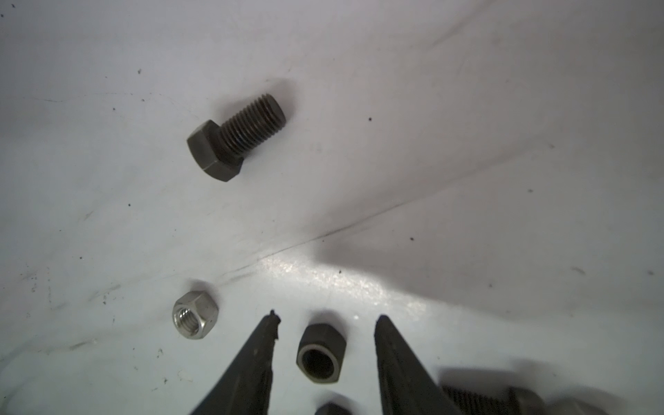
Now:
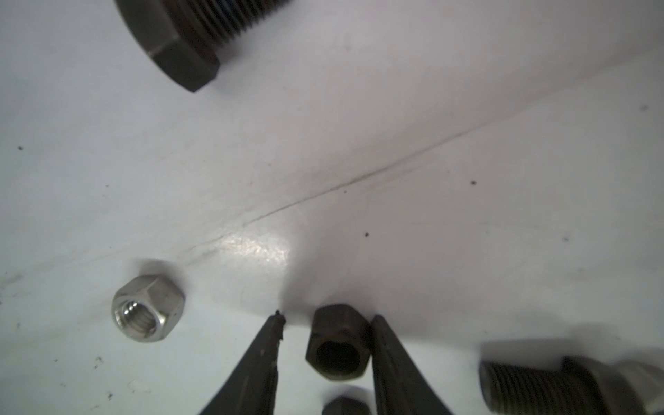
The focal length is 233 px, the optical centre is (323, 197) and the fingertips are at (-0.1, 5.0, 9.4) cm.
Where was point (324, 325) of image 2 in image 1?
[310, 338]
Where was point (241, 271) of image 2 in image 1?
[255, 293]
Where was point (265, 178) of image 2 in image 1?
[271, 229]
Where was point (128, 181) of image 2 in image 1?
[187, 227]
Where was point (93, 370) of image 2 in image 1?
[156, 359]
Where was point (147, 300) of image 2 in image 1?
[194, 309]
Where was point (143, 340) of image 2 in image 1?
[189, 337]
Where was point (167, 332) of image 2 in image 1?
[205, 333]
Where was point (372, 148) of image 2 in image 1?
[339, 212]
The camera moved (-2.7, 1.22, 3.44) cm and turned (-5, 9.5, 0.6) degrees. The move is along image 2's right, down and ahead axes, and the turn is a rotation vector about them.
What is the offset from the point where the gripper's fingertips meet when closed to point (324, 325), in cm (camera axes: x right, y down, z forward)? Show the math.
Match in image 1: (310, 338)
Lens distortion: small
Without the rotation = (310, 338) rotated by (5, -9.5, -0.6) degrees = (273, 315)
Shift in x = 273 - 324 = -51 px
Pixels from centre = 273 - 323 = -50 px
Depth = (focal length × move right - pixels from centre × move ahead) / shift = (233 × (-2.7) - (-50) × 3.44) / (-51) = (-629.1 - (-172)) / (-51) = -457.1 / (-51) = 9.0 cm
Right of the camera ≈ 0.0 cm
Down from the camera ≈ 4.7 cm
From the fingertips = (right, down, depth) - fingertips = (0.0, 4.7, 9.0) - (-0.1, 5.0, 9.4) = (0.1, -0.3, -0.4) cm
Would the fingertips close on that exact spot? yes
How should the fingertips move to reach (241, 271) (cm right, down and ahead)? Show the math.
Match in image 1: (255, 293)
Lens distortion: small
Without the rotation = (255, 293) rotated by (5, -9.5, -0.6) degrees = (215, 276)
Shift in x = 215 - 241 = -26 px
Pixels from centre = 215 - 323 = -108 px
Depth = (focal length × move right - pixels from centre × move ahead) / shift = (233 × (-2.7) - (-108) × 3.44) / (-26) = (-629.1 - (-371.52)) / (-26) = -257.58 / (-26) = 9.9 cm
Right of the camera = (x - centre x) × depth / focal length = (241 - 323) × 9.9 / 233 = -3.5 cm
Down from the camera = (y - centre y) × depth / focal length = (271 - 197) × 9.9 / 233 = 3.1 cm
From the fingertips = (right, down, depth) - fingertips = (-3.5, 3.1, 9.9) - (-0.1, 5.0, 9.4) = (-3.4, -1.9, 0.5) cm
Would the fingertips close on that exact spot? maybe
